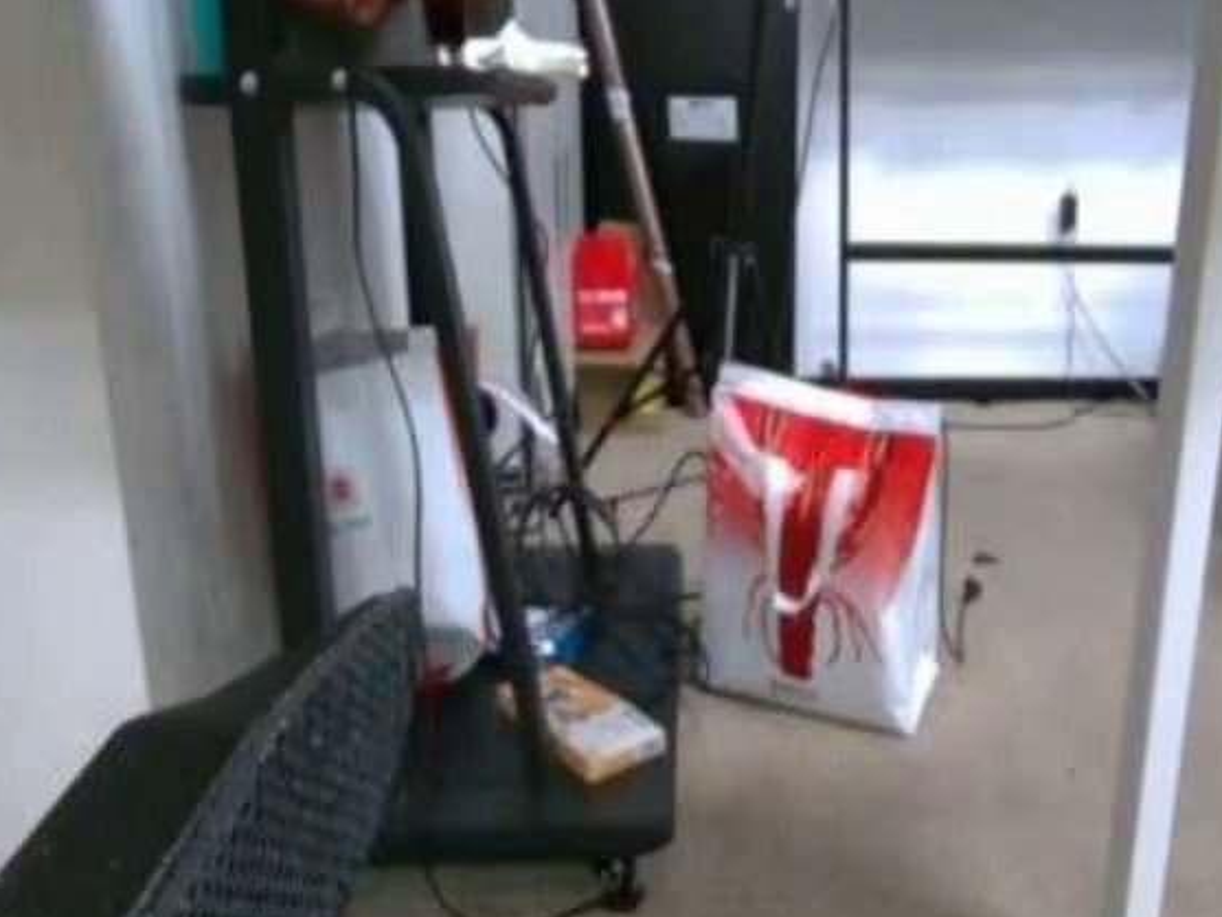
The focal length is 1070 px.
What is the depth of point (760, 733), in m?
1.329
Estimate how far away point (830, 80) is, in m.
2.715
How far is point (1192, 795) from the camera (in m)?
1.206
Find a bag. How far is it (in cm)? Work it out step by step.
Pixel: (821, 567)
Opposite edges: (706, 543), (939, 555)
Apparent size = sqrt((939 - 706)^2 + (555 - 543)^2) = 233 px
Actual size ≈ 29.3 cm
Distance from the camera = focal length * actual size / apparent size = 1070 * 29.3 / 233 = 134.6 cm
